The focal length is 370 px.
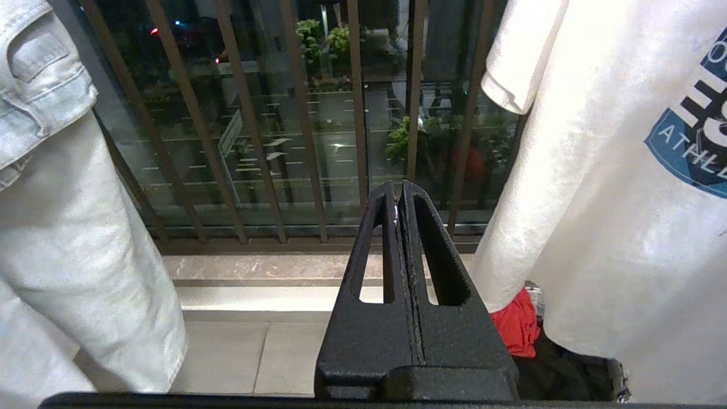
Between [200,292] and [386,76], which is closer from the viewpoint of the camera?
[386,76]

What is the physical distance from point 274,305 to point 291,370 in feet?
0.754

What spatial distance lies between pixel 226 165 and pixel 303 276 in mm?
416

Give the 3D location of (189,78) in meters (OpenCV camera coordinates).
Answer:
(-0.424, -0.306, 0.891)

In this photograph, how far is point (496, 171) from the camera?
1062mm

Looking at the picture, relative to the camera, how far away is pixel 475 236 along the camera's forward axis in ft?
3.933

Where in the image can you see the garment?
(596, 198)

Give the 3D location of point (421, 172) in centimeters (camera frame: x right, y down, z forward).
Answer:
(16.7, -9.5, 108.0)

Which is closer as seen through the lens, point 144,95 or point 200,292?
point 144,95

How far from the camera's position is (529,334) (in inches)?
32.04

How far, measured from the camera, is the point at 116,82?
90.7cm

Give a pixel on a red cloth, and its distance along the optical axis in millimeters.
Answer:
(514, 329), 820 millimeters

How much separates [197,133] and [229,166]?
0.128m

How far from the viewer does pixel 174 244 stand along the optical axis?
1.265 metres

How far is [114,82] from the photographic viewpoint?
90.6 cm

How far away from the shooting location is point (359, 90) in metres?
0.890

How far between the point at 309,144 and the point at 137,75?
17.45 inches

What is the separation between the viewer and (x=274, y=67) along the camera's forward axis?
2.821 feet
